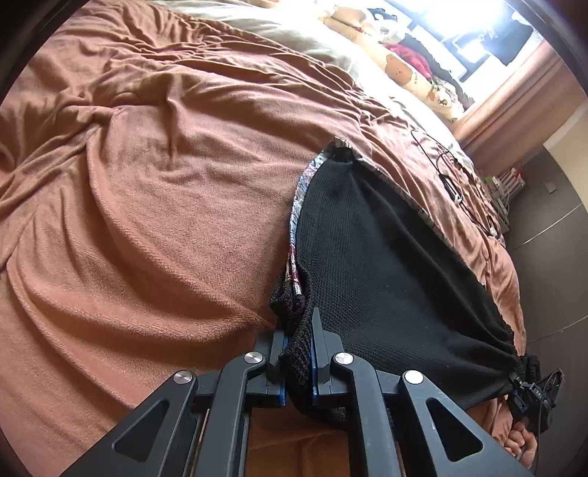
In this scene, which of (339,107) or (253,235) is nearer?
(253,235)

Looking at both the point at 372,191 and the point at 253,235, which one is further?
the point at 372,191

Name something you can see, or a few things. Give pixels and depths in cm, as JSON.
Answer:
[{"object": "brown blanket", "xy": [153, 204], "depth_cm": 17.8}]

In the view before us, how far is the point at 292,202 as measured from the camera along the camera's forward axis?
0.244 meters

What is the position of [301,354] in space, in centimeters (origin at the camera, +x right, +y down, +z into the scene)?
(0.3, 4.7, 8.4)

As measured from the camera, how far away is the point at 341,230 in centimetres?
21.5

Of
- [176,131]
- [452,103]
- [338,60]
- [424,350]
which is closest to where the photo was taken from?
[424,350]

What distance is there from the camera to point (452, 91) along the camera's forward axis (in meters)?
0.983

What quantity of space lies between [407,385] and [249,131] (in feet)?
0.978

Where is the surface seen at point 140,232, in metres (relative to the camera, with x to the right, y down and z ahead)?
(-0.129, -0.007, 0.161)

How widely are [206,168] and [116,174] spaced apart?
99mm

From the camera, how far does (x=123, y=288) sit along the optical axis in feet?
0.435

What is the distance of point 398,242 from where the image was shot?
24.6cm

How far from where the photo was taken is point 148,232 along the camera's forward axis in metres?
0.163

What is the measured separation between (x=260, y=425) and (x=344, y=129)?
0.390m

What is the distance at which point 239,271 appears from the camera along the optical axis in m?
0.184

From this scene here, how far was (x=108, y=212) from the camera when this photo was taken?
0.141 meters

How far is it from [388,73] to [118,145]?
4.351 feet
